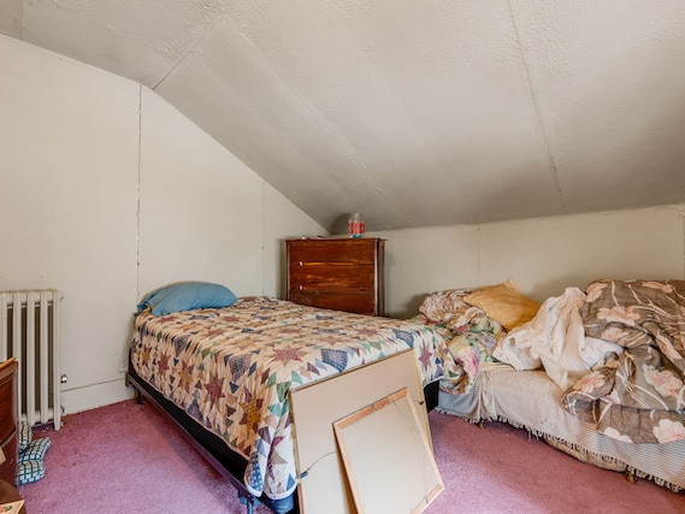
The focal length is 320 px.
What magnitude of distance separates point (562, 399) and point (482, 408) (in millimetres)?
501

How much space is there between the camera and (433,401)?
2028 millimetres

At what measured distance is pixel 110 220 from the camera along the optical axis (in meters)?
2.45

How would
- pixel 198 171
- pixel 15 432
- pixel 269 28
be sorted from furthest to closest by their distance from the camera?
pixel 198 171 → pixel 269 28 → pixel 15 432

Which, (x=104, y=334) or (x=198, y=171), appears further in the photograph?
(x=198, y=171)

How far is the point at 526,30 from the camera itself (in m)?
1.46

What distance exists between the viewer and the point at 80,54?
227cm

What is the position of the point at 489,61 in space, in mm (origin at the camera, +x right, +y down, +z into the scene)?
(739, -983, 1638)

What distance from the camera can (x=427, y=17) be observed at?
153cm

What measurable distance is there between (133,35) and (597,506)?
143 inches

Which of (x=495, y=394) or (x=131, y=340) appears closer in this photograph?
(x=495, y=394)

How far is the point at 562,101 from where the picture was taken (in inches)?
67.4

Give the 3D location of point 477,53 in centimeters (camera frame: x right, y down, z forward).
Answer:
(67, -101, 162)

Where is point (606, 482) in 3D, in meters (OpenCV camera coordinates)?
(1.31, 1.12, 1.63)

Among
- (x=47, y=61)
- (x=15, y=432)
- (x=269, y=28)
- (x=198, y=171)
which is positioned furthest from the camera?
(x=198, y=171)

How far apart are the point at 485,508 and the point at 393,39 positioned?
2285 mm

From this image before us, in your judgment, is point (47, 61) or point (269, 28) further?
point (47, 61)

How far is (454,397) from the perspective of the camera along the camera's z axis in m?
2.25

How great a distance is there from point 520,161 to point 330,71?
1375mm

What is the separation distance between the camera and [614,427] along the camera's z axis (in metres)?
1.60

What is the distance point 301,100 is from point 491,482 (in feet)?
8.27

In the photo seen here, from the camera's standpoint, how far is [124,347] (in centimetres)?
250

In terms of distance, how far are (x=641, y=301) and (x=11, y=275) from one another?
387 cm
